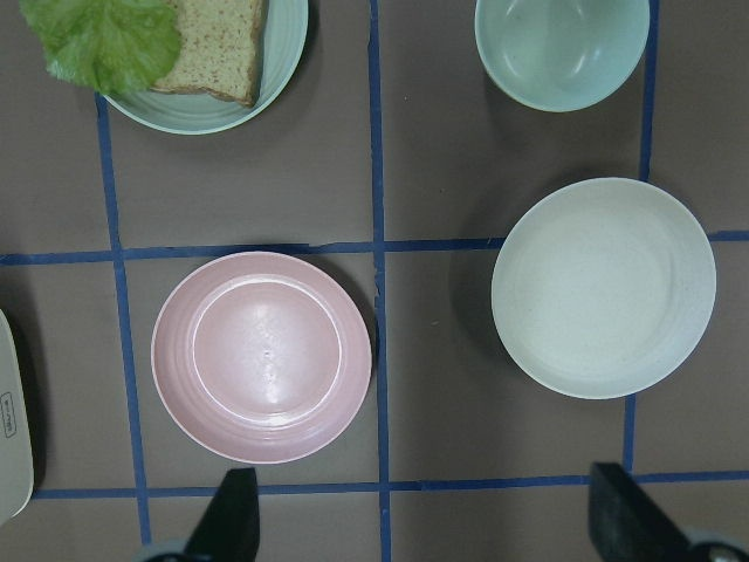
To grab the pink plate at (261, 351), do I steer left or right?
left

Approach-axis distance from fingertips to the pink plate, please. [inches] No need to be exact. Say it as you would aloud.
fourteen inches

